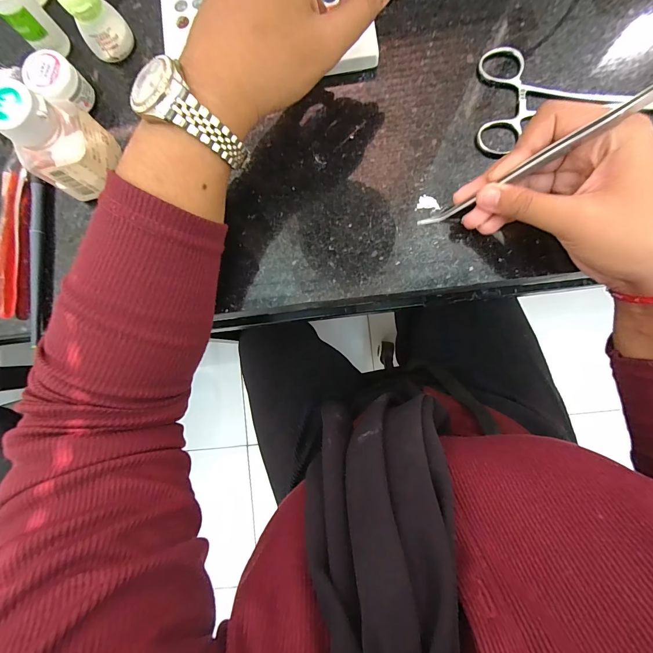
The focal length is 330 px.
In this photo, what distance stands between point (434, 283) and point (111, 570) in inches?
9.26

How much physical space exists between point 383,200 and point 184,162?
0.133 metres

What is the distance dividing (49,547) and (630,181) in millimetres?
331

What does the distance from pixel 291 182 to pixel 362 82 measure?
0.091 metres

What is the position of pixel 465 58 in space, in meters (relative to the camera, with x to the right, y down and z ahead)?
(0.102, -0.196, 0.239)

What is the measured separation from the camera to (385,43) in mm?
244

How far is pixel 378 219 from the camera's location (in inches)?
9.29

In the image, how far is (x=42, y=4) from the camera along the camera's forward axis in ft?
0.766

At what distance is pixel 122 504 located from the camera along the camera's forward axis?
0.165 metres

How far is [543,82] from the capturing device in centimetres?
23.5

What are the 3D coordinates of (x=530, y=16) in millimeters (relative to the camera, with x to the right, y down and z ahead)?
(149, -225, 238)

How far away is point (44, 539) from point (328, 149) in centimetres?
27.8

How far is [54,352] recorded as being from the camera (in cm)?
18.3

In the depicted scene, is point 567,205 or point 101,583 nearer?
point 101,583

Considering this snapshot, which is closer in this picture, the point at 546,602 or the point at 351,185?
the point at 546,602

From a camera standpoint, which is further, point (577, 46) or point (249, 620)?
point (577, 46)

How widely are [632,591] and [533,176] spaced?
0.218 metres

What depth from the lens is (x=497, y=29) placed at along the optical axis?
0.239 metres

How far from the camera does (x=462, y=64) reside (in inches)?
9.42

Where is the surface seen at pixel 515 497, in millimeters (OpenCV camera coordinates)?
(105, 95, 181)

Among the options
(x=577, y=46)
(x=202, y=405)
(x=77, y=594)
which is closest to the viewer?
(x=77, y=594)

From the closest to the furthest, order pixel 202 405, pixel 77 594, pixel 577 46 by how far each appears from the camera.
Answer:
pixel 77 594 → pixel 577 46 → pixel 202 405

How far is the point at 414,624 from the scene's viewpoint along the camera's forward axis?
12.6 cm
